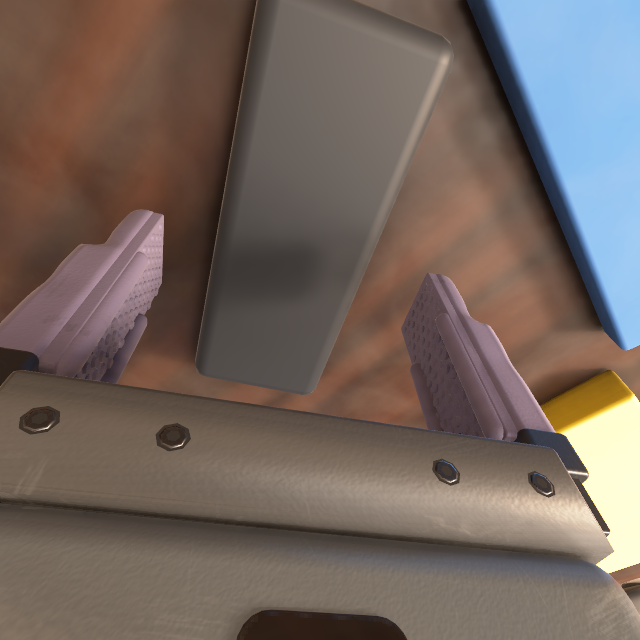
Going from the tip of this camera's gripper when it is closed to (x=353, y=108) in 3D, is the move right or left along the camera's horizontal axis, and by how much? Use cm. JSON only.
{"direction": "right", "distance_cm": 2.1}

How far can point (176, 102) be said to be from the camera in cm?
16.1

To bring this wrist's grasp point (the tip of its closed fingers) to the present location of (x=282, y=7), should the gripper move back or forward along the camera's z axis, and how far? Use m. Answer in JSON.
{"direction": "back", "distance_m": 0.025}

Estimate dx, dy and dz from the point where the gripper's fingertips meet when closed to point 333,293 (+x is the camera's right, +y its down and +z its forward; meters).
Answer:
(0.016, 0.004, 0.038)

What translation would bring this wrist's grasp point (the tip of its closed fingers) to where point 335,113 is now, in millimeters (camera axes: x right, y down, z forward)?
(15, -58, -7)

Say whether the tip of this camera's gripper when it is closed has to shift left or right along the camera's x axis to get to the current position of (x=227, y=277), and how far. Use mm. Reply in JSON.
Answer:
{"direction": "left", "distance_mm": 32}

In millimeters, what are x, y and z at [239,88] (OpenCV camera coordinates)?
(-31, -90, 159)

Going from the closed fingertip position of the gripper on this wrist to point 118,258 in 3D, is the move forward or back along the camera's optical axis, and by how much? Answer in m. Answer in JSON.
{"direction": "back", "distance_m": 0.044}

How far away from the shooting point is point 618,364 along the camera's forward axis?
0.26 m

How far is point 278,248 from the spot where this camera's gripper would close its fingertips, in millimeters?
29

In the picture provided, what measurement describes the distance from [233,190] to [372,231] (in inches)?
2.34

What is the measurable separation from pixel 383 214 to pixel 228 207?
6.4 centimetres

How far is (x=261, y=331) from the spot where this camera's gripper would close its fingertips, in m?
0.06

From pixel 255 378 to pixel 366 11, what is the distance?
16.7 centimetres

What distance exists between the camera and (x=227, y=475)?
2.21 inches

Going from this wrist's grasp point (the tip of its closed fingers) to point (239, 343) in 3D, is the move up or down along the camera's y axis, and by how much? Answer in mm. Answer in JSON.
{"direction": "down", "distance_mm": 28}

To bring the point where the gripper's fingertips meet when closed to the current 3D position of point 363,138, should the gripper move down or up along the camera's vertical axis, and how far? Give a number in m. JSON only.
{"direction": "up", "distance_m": 0.051}

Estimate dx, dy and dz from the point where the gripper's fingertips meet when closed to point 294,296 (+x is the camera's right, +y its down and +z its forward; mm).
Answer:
(-3, 5, 38)

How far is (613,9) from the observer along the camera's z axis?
13.2 cm

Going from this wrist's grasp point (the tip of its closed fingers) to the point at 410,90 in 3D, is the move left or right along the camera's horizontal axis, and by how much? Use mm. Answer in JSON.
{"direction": "right", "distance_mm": 41}
